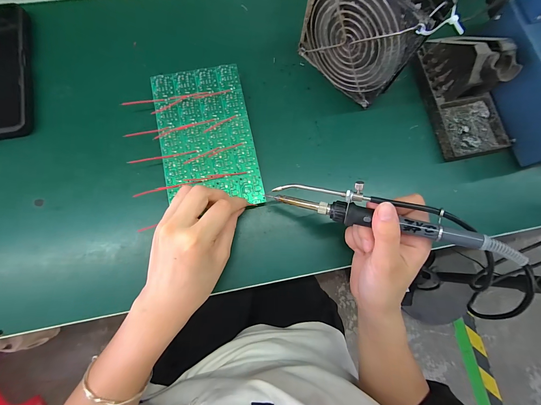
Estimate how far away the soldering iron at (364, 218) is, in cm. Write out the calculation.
Opposite edges: (267, 195), (522, 253)
Physical size across the view ~ 22.5 cm
Apparent size = sqrt((522 - 267)**2 + (253 - 195)**2) = 262 px
Focal length ~ 250 px
Depth = focal length * physical size / apparent size = 250 * 22.5 / 262 = 21.5 cm
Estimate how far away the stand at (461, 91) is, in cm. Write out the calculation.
Opposite edges: (467, 36), (467, 157)
Physical size across the view ~ 14.1 cm
Apparent size = 157 - 36 = 121 px
Depth = focal length * physical size / apparent size = 250 * 14.1 / 121 = 29.1 cm
